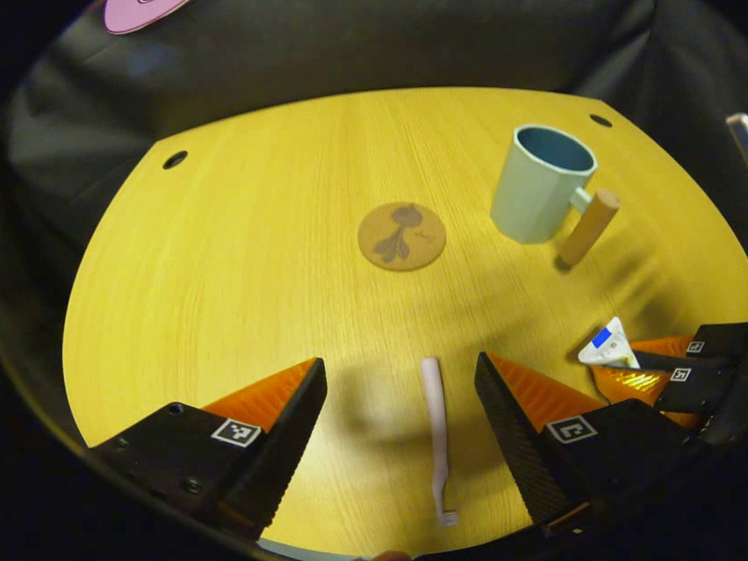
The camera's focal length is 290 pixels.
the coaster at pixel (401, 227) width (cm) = 8
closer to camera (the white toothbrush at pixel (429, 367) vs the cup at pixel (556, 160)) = white toothbrush
